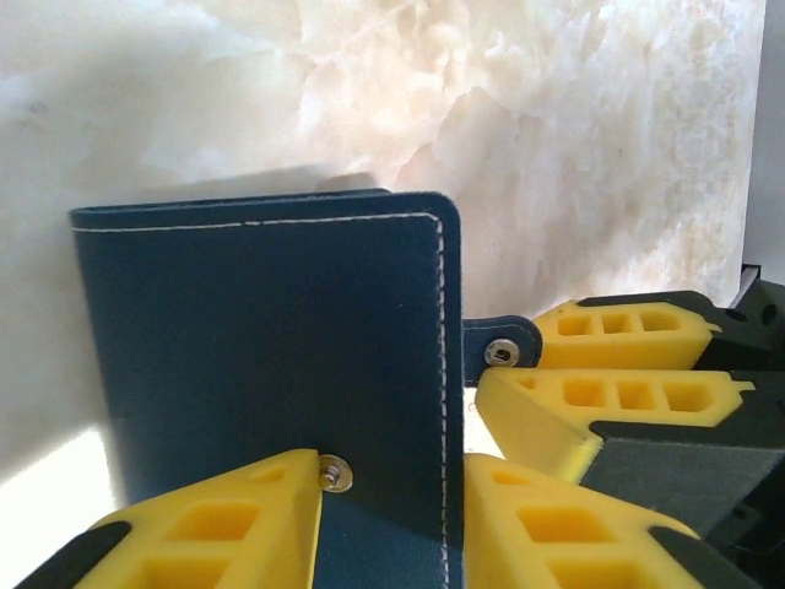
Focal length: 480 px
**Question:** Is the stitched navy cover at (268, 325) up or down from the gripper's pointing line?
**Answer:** up

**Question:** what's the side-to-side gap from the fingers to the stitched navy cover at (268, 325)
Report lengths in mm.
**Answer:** left by 22 millimetres

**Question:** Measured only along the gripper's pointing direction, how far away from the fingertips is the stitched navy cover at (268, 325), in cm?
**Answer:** 0.6 centimetres

